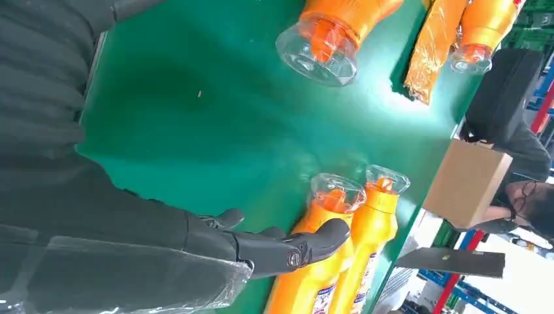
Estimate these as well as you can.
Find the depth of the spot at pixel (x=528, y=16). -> Somewhere near 2591 millimetres.
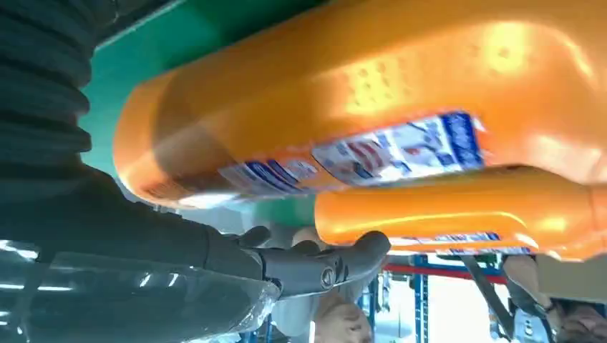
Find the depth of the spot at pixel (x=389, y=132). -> Somewhere near 96 millimetres.
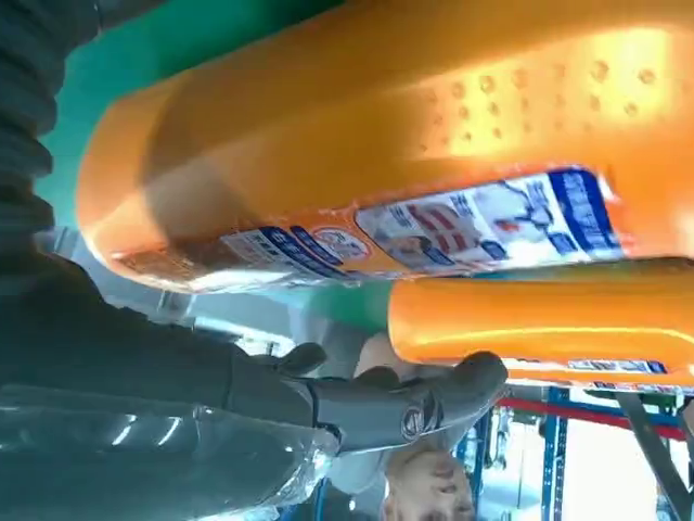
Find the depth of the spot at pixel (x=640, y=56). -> Somewhere near 67 millimetres.
